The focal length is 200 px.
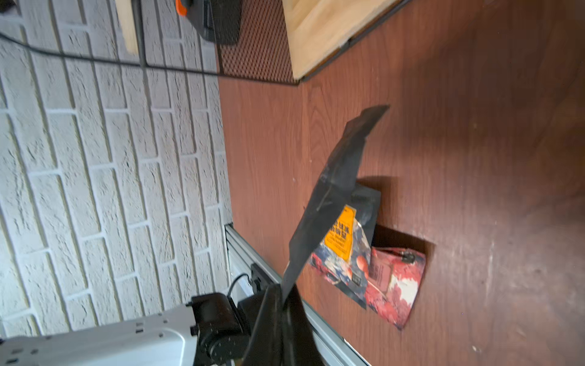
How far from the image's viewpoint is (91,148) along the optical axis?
1.530ft

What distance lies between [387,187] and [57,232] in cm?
66.3

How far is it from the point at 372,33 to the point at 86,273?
0.708 meters

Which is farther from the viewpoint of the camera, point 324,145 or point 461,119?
point 324,145

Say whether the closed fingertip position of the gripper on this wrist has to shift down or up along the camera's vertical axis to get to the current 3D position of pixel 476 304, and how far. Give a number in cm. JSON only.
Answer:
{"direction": "down", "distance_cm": 2.2}

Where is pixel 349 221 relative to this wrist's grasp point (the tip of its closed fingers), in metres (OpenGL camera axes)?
(0.060, 0.015, -0.096)

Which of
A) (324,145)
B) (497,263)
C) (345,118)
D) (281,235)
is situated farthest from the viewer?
(281,235)

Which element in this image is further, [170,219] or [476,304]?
[170,219]

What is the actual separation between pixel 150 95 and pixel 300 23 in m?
0.460

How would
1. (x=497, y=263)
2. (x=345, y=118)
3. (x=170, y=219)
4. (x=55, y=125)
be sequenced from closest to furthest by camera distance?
(x=497, y=263), (x=345, y=118), (x=55, y=125), (x=170, y=219)

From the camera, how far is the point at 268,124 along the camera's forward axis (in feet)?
1.071

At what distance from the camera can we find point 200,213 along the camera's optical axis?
613 mm

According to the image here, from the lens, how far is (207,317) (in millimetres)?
296

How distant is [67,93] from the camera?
43.1 centimetres

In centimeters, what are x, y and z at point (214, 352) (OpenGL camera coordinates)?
(-9.2, -21.1, -27.1)

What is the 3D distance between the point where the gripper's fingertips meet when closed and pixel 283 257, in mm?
255

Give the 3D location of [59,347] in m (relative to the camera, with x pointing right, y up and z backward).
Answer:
(-0.249, -0.173, -0.227)

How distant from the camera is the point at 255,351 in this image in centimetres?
5.2

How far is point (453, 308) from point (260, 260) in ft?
1.129

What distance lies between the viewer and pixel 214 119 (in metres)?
0.604

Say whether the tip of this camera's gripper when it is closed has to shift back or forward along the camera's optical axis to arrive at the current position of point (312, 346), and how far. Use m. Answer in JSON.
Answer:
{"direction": "back", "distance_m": 0.034}

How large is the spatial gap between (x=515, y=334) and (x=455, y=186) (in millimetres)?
82

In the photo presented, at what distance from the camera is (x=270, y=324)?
0.200 ft

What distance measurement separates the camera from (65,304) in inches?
18.72

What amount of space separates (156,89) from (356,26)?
1.729 feet

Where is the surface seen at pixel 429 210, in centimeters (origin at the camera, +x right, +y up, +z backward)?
(10.2, -1.9, -14.4)

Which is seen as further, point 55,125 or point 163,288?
point 163,288
